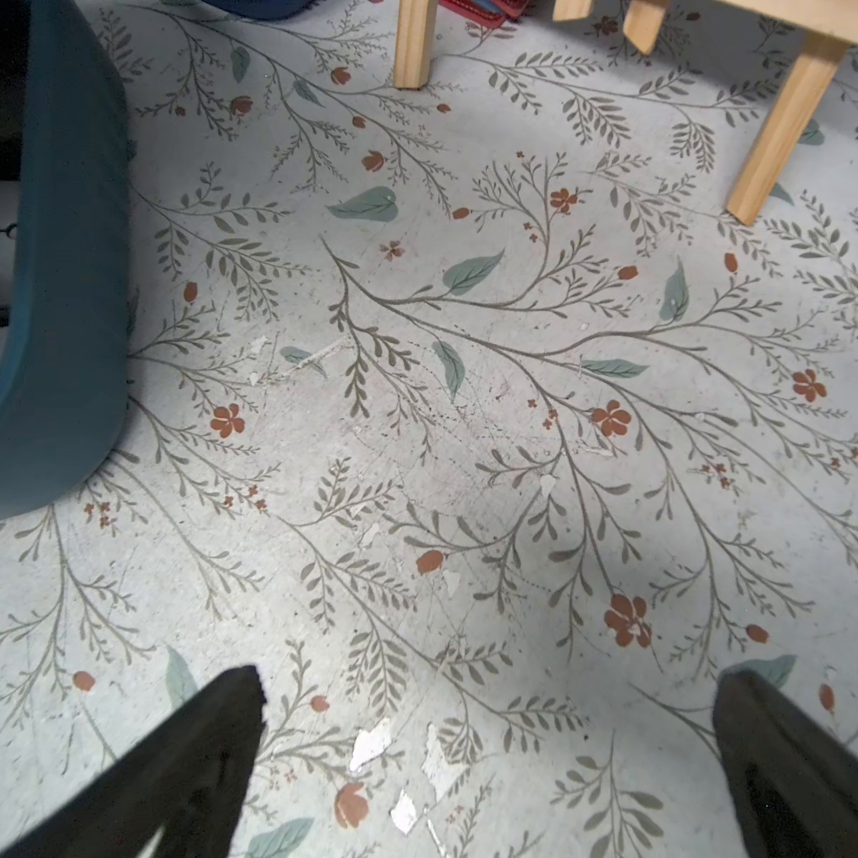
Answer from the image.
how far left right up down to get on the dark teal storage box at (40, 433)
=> 5.7 inches left and 0.7 inches up
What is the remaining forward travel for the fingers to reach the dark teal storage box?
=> 2.8 inches
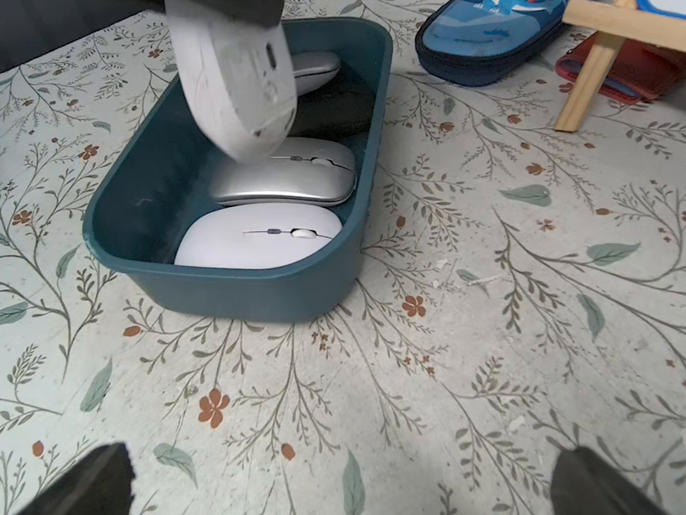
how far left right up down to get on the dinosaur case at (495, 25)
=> 5.0 inches right and 2.1 inches up
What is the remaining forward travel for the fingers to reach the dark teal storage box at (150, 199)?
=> 8.3 inches
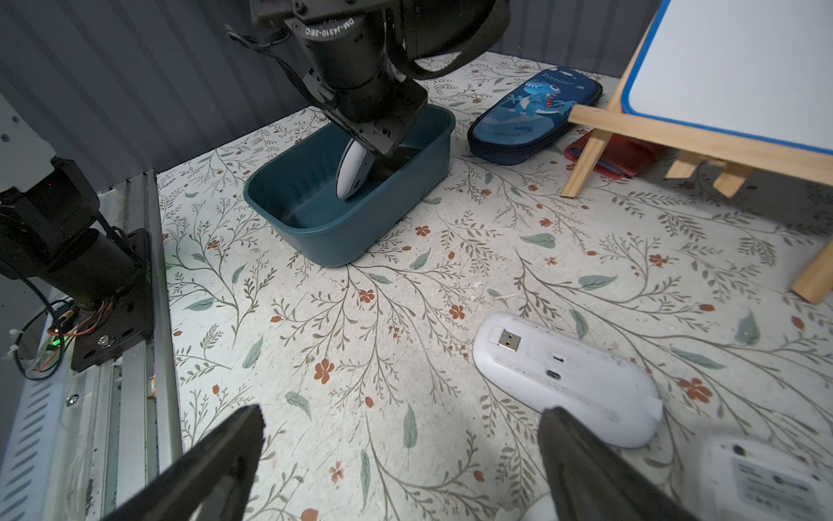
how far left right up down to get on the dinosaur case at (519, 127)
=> 5.5 inches right and 2.3 inches up
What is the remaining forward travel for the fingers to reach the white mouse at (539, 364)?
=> 3.2 inches
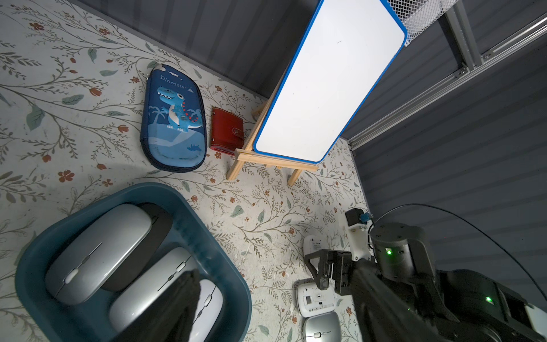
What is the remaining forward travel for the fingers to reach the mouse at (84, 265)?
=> 3.3 inches
